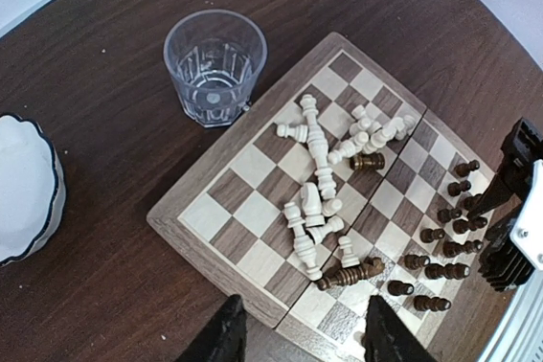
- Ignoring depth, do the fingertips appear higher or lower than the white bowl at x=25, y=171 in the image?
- In the image, the fingertips appear lower than the white bowl at x=25, y=171.
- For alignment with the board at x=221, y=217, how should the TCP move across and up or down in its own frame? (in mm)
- In the end effector's frame, pointing the fingers straight at the board at x=221, y=217 calls for a shift of 72 mm to the left and 78 mm down.
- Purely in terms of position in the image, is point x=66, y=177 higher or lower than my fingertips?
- In the image, point x=66, y=177 appears higher than the fingertips.
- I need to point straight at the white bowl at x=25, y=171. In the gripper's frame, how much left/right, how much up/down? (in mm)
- It's 277 mm to the left and 36 mm down.
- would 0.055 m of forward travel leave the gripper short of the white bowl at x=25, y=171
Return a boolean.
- True
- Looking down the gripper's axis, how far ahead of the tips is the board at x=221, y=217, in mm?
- Still 149 mm.
